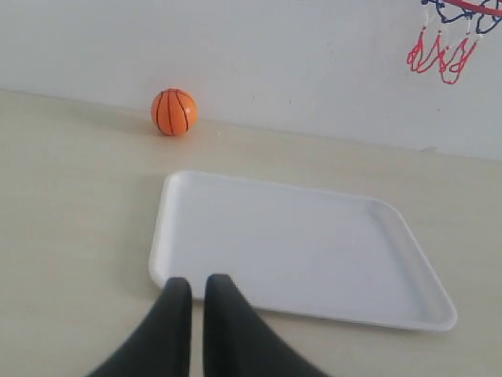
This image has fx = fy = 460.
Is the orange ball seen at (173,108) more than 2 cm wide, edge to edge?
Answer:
Yes
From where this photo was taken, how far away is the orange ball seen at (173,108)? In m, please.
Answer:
I'd estimate 0.586 m.
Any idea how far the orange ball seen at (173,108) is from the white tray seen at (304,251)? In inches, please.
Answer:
About 10.0 in apart.
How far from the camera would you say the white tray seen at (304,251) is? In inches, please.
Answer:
The depth is 17.6 in.
